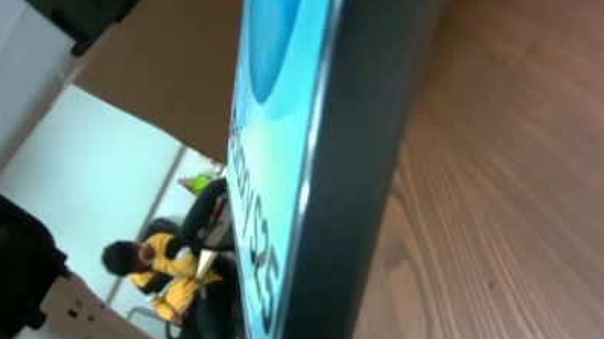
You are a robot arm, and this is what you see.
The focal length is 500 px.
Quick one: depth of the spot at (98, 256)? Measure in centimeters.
247.4 cm

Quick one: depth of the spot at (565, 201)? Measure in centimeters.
41.5 cm

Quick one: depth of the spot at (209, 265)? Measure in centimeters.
228.9 cm

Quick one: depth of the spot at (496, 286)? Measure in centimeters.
43.7 cm

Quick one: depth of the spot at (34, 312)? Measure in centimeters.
31.3 cm

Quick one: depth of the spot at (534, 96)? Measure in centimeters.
51.3 cm

